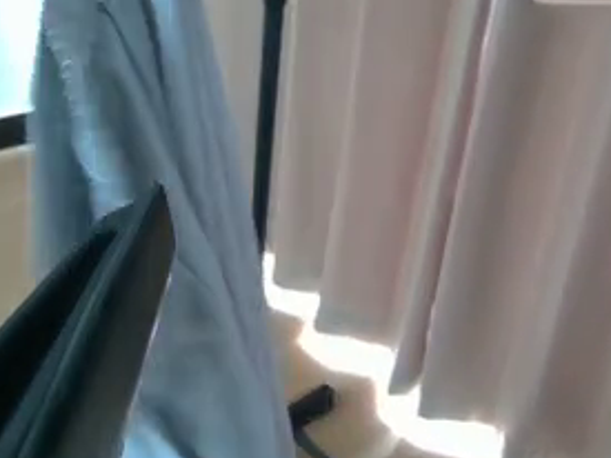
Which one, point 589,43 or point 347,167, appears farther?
point 347,167

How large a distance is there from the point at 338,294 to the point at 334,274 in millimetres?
40

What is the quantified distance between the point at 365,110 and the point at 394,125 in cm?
4.7

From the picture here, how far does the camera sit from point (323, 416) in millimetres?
1190

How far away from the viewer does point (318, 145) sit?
113.1cm

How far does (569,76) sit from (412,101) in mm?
240

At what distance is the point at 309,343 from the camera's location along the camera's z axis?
131.1 cm

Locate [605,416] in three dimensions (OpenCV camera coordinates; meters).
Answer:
(0.433, 0.271, 0.986)

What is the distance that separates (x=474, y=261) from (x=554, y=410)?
0.853 feet

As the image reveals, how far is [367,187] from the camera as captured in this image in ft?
3.595

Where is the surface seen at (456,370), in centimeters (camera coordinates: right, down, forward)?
(24.7, 22.9, 114.1)

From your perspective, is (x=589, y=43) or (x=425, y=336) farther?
(x=425, y=336)

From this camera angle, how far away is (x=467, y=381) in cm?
114.2

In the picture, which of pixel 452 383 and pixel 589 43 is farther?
pixel 452 383

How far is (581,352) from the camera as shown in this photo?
960 mm

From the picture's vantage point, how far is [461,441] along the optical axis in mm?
1138

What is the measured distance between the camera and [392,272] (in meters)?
1.163

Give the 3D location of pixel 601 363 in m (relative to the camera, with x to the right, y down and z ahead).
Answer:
(0.412, 0.187, 0.955)

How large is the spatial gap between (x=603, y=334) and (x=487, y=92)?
36.1cm

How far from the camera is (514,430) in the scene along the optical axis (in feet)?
3.582

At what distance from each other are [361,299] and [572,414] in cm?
38.8
